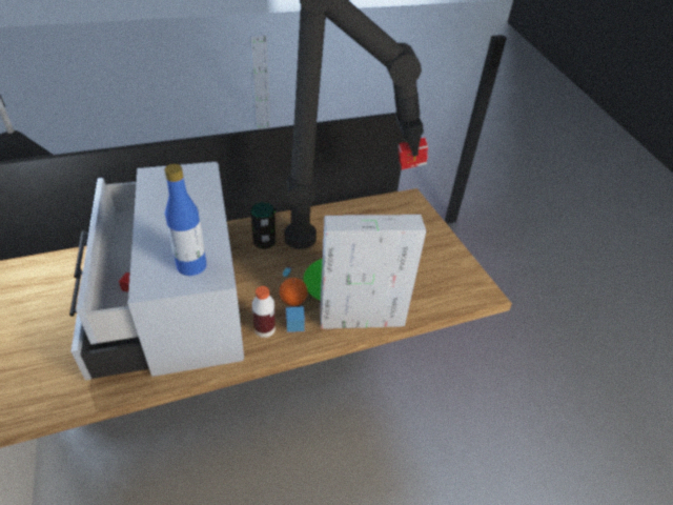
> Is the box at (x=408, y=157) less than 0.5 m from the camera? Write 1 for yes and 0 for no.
0
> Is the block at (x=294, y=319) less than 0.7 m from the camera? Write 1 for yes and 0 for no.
0
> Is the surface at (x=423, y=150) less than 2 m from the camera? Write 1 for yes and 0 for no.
1
